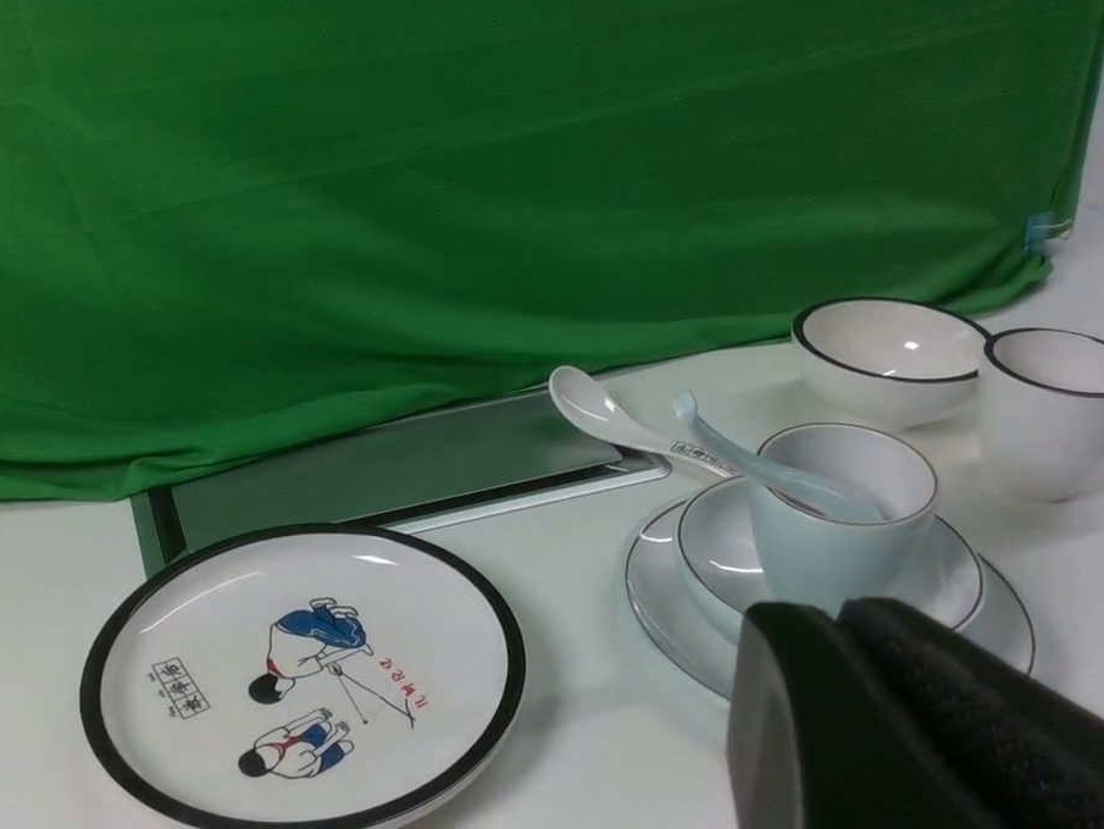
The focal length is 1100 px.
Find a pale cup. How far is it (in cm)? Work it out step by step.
Pixel: (1064, 385)
Endpoints: (995, 481), (1085, 334)
Span in the image = sqrt((1085 - 995)**2 + (481 - 334)**2) = 172 px
Actual span ~ 9.0 cm
Distance from the camera = focal length * actual span / span in the image = 1100 * 9.0 / 172 = 57.6 cm
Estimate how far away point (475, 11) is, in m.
0.56
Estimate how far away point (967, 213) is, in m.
0.76
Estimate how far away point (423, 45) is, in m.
0.56
